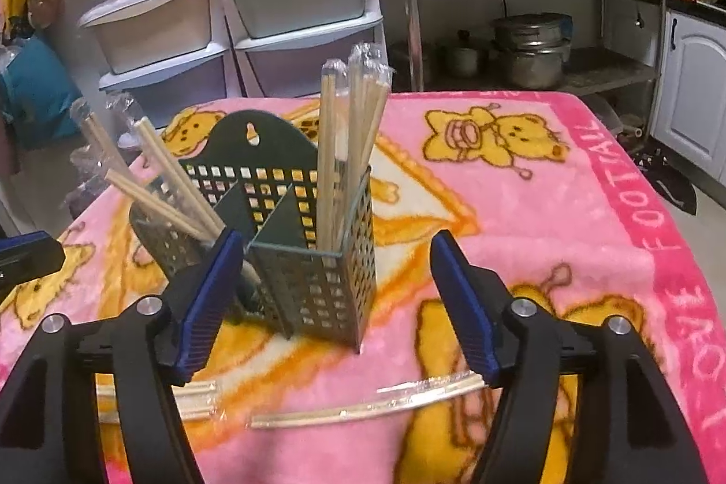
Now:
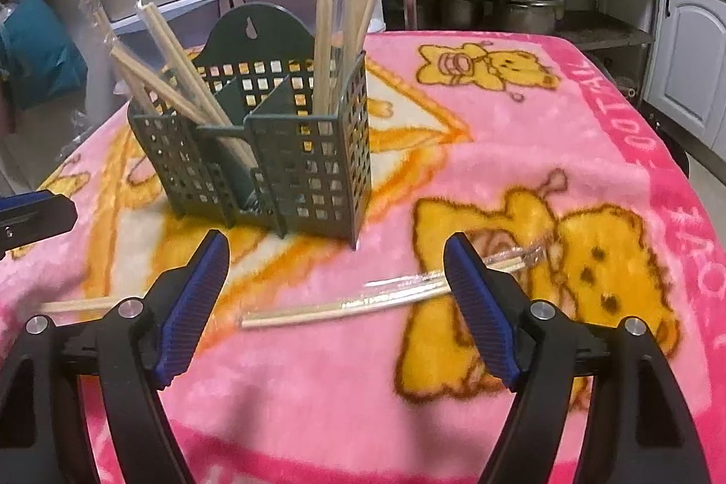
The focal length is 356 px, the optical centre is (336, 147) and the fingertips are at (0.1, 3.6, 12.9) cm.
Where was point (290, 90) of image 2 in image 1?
[294, 200]
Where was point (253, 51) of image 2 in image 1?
[254, 156]
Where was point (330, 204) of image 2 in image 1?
[334, 318]
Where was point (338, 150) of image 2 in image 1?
[341, 278]
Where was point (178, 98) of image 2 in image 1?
[178, 216]
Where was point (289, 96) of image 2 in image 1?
[292, 207]
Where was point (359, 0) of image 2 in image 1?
[365, 113]
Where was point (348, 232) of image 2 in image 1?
[352, 339]
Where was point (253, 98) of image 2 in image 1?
[256, 201]
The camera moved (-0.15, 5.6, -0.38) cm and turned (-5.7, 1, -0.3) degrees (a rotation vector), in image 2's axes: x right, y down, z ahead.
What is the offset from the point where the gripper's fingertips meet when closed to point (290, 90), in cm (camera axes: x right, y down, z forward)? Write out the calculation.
Same point in image 1: (294, 200)
Lens distortion: small
Corrected for the turn = (294, 200) rotated by (5.7, -1, 0.3) degrees = (288, 164)
Shift in y = 164 - 90 = 74 px
Pixels from centre = 164 - 147 = 17 px
Depth = (focal length · move down - pixels from centre · move ahead) / shift = (356 · 5.6 - 17 · (-0.38)) / 74 = (1993.6 - (-6.46)) / 74 = 2000.06 / 74 = 27.0 cm
Right of the camera = (x - centre x) · depth / focal length = (290 - 336) · 27.0 / 356 = -3.5 cm
Down from the camera = (y - centre y) · depth / focal length = (90 - 147) · 27.0 / 356 = -4.3 cm
Offset = (right, down, depth) - fingertips = (-3.5, -4.3, 27.0) - (0.1, 3.6, 12.9) = (-3.6, -7.9, 14.1) cm
Would the fingertips close on that exact spot? no
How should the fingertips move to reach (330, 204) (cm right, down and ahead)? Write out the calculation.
Same point in image 1: (334, 318)
Lens distortion: too large to triangulate
Depth by eye ≈ 24.0 cm
Right of the camera = (x - centre x) · depth / focal length = (330 - 336) · 24.0 / 356 = -0.4 cm
Down from the camera = (y - centre y) · depth / focal length = (204 - 147) · 24.0 / 356 = 3.8 cm
Offset = (right, down, depth) - fingertips = (-0.4, 3.8, 24.0) - (0.1, 3.6, 12.9) = (-0.5, 0.2, 11.1) cm
Would the fingertips close on that exact spot? no
